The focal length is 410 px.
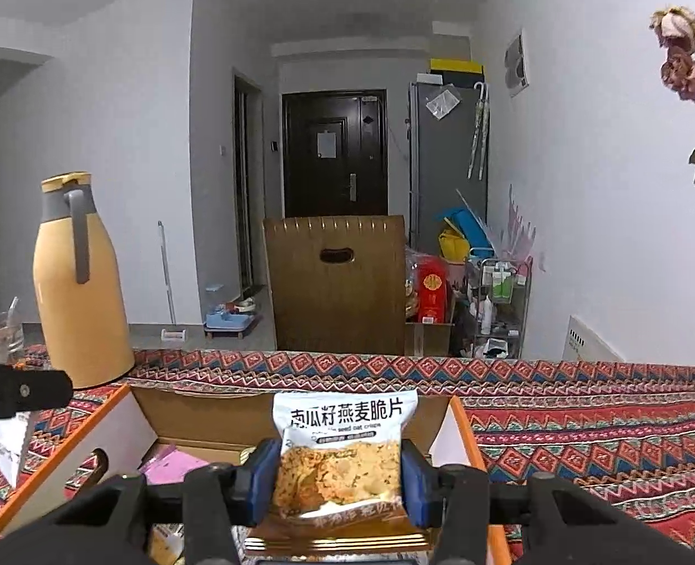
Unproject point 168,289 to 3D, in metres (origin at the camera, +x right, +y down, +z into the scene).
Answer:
(-1.273, 0.016, 2.764)

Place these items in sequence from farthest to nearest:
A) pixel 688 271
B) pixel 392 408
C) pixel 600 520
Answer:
1. pixel 688 271
2. pixel 392 408
3. pixel 600 520

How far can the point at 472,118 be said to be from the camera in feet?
8.997

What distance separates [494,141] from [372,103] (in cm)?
225.1

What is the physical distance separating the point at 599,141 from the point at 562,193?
376 mm

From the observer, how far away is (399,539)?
0.111 m

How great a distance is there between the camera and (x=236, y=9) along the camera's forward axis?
3.032 meters

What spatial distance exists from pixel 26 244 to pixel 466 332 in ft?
11.404

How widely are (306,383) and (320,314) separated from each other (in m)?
0.607

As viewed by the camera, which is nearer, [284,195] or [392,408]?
[392,408]

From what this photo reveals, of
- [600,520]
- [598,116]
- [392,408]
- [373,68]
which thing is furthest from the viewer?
[373,68]

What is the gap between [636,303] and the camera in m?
0.933

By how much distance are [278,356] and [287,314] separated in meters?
0.528

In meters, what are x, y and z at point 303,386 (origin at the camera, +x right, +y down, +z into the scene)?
(-0.056, 0.134, 0.520)

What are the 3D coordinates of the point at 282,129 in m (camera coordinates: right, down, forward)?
(-0.738, -1.824, 4.603)

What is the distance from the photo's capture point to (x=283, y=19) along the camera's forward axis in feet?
11.563

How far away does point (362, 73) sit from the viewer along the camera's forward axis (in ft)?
14.175

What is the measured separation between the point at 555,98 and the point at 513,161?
70.7 centimetres

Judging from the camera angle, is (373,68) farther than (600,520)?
Yes

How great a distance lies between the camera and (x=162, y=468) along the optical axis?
1.037ft

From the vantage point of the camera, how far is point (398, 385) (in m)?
0.523

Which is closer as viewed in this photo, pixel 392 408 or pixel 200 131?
pixel 392 408

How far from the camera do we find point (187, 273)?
2.728 m
